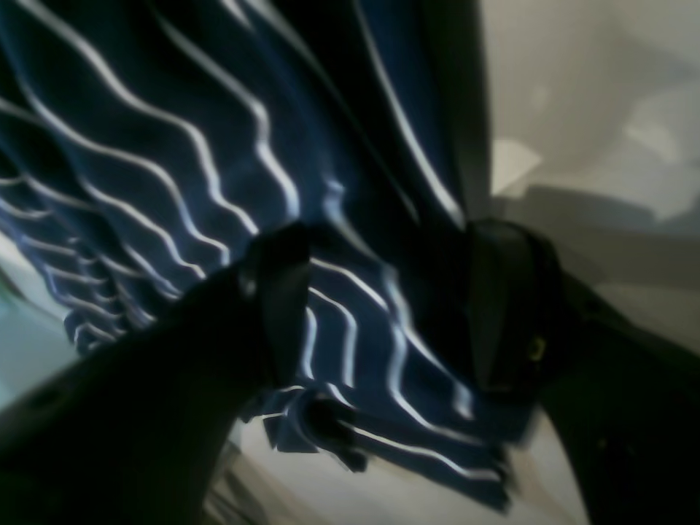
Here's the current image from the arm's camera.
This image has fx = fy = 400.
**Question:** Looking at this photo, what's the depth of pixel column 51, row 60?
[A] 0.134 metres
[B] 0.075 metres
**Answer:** A

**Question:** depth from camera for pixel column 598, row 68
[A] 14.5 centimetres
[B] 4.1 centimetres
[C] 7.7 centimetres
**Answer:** C

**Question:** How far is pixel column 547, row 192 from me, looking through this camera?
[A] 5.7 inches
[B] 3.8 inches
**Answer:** B

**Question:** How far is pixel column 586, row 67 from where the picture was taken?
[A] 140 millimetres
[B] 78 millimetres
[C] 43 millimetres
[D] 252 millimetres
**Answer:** B

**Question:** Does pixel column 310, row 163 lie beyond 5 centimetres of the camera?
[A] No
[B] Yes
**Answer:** B

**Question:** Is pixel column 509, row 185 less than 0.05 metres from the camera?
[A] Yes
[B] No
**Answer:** B

